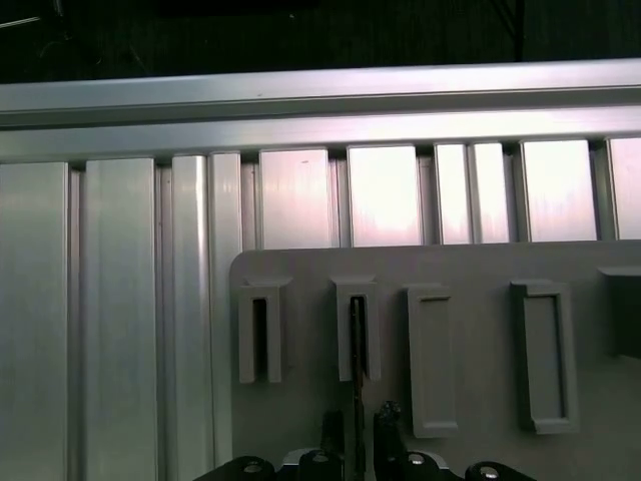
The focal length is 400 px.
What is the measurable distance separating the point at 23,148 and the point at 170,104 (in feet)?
0.225

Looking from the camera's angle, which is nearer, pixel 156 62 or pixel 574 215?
pixel 574 215

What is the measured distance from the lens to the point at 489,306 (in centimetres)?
16.9

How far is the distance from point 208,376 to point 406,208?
11.3cm

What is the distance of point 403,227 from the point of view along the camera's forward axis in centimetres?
17.6

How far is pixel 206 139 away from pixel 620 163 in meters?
0.189

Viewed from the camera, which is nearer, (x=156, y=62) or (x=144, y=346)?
(x=144, y=346)

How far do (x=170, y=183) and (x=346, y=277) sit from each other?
8.9 centimetres

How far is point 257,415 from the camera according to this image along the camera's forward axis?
0.166m

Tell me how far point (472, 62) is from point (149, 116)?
1.006 m

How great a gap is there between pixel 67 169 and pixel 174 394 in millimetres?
111

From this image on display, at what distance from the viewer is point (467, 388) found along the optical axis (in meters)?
0.167

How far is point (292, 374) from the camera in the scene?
6.57 inches

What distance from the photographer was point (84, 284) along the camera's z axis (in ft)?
0.571

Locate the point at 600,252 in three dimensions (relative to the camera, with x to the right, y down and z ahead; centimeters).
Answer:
(12.3, 0.3, 17.2)

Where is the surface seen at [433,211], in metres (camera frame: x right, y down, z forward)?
(0.051, -0.015, 0.179)

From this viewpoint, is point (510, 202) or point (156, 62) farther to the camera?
point (156, 62)

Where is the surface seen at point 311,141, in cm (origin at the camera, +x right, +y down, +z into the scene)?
(-0.3, -4.7, 17.8)

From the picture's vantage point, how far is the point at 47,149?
176 mm

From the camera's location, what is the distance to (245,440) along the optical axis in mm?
166

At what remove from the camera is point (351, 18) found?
38.85 inches
